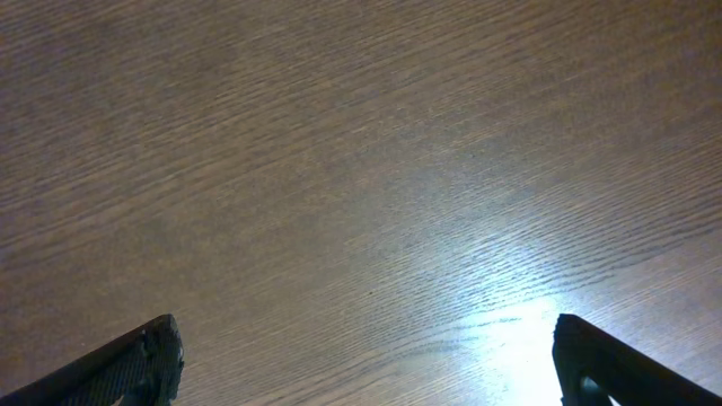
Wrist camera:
Input: Give me the depth of the spot at pixel 43,93. Use millimeters. Just the number.
Output: 195
Input: Let me know the depth of the spot at pixel 431,246. Use millimeters. Just the number.
Output: 242
Input: What is the distance between the camera and the spot at pixel 201,288 (millimeters)? Just the number.
Output: 228
Input: How far from the camera would you say the spot at pixel 354,327 is (millimeters)? Just the number.
Output: 247
Input: The spot at pixel 419,141 closer than 320 mm to the lens? Return a boolean.
Output: true
Input: So how far is the spot at pixel 201,288 from the spot at pixel 43,93 (millimeters)? Just the number.
Output: 137
Input: 100 mm — is the spot at pixel 292,155 closer than that to the camera? Return a boolean.
Output: false
